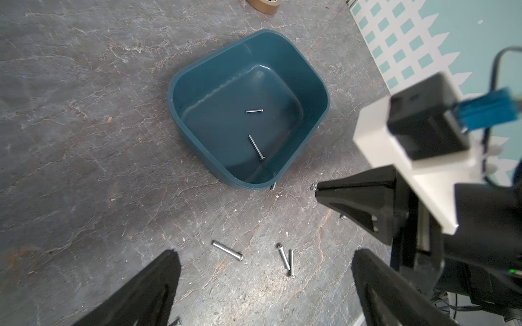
The gripper's remaining advance to be level with the screw at pixel [280, 246] is 12 centimeters.
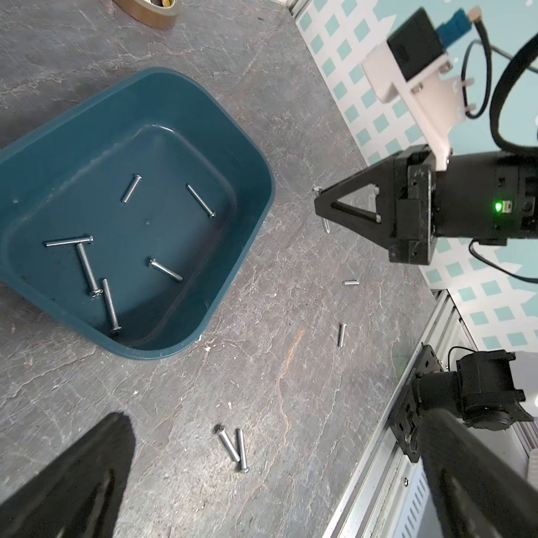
The gripper's remaining advance to be level with the screw at pixel [96, 292] is 14 centimeters.
